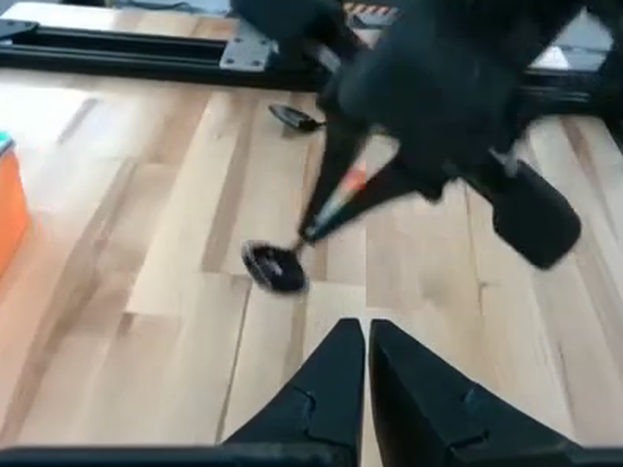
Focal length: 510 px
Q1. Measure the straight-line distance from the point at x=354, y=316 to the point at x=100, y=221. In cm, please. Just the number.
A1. 22.6

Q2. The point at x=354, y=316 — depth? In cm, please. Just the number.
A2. 37.4

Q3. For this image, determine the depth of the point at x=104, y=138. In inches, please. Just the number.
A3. 20.2

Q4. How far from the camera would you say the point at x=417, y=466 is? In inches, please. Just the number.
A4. 2.7

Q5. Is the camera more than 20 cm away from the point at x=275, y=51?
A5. Yes.

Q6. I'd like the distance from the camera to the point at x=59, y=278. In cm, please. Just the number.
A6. 38.5

